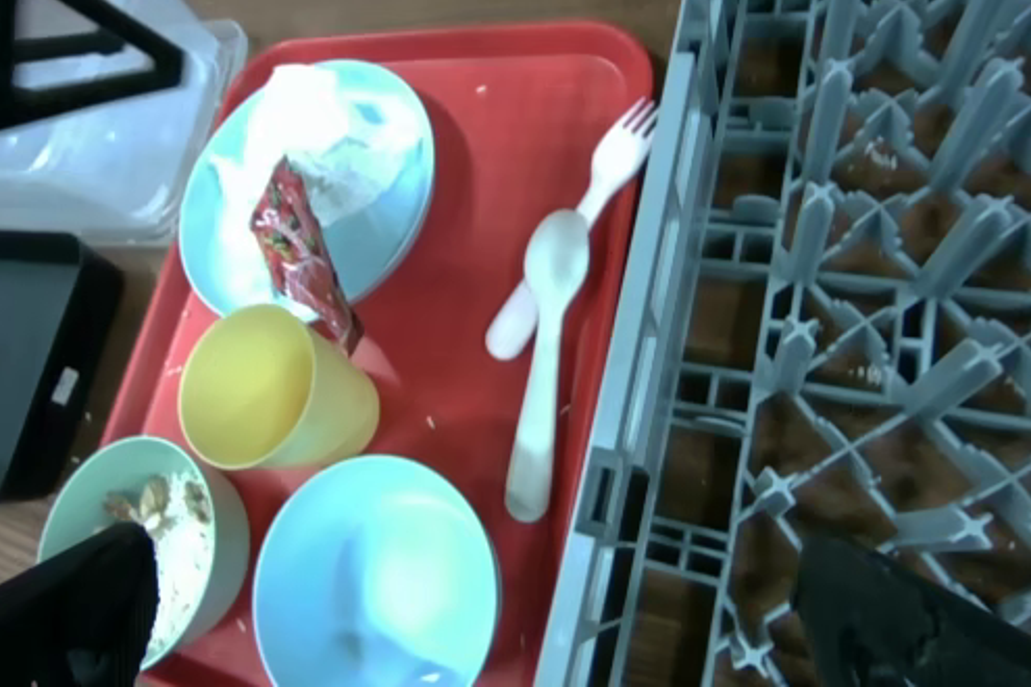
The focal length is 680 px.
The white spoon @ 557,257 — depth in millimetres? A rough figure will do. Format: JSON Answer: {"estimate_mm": 345}
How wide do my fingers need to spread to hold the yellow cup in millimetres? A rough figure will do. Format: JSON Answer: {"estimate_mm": 92}
